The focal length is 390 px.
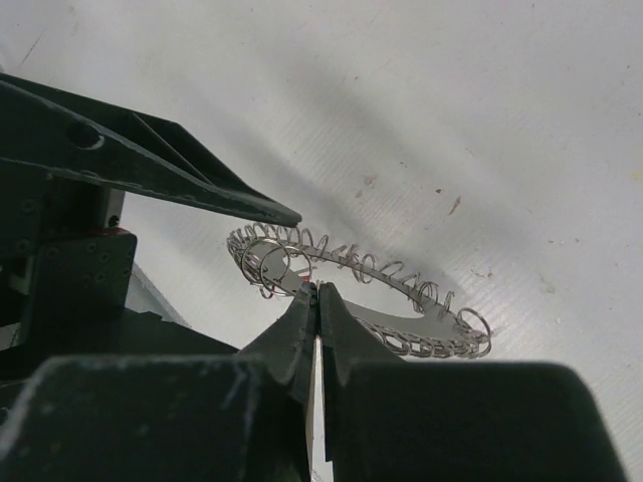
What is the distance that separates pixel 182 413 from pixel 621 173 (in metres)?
0.324

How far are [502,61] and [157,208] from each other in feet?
1.014

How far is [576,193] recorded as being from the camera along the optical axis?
0.272 metres

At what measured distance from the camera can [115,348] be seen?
155 millimetres

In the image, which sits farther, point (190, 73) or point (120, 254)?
point (190, 73)

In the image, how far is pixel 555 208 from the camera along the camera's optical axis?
10.84 inches

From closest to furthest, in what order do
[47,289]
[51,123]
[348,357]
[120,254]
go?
[348,357] → [51,123] → [47,289] → [120,254]

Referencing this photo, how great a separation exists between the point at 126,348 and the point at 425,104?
0.257 m

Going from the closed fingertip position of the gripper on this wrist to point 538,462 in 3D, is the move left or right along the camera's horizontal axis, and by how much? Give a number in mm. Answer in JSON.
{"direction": "right", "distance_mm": 18}

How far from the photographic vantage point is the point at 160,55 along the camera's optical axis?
1.160 ft

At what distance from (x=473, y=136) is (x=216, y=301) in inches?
9.82

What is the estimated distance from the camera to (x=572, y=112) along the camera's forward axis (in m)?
0.271

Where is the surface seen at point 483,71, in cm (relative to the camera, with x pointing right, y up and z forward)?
(11.8, 12.7, 28.5)

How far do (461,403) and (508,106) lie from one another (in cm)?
30.1

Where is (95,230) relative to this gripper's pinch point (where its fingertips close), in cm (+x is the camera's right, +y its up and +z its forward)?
(-10.0, 2.4, 2.4)

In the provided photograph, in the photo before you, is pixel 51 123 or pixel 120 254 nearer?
pixel 51 123

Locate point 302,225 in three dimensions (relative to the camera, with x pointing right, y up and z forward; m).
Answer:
(-0.017, 0.015, 0.323)

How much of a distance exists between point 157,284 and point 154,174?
25.6 centimetres

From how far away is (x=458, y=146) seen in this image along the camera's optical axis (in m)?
0.291

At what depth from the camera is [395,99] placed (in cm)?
30.2

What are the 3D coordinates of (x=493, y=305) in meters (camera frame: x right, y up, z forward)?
(0.126, -0.046, 0.287)

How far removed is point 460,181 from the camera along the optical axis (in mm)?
291

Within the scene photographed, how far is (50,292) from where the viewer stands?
15.4 cm

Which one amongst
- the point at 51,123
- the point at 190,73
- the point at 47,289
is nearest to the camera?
the point at 51,123

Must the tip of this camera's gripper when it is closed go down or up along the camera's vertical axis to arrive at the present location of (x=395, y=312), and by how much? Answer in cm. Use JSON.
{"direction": "down", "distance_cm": 3.6}

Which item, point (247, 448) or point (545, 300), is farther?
point (545, 300)

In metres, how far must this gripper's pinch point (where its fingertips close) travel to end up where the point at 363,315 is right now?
0.161
